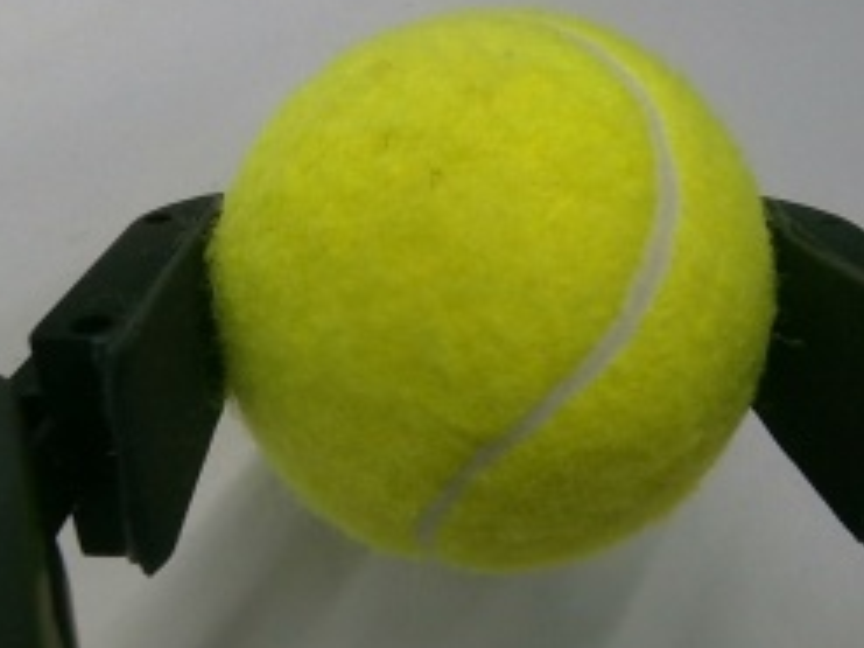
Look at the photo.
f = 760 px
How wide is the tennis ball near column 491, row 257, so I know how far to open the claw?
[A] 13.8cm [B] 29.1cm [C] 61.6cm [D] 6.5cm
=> D
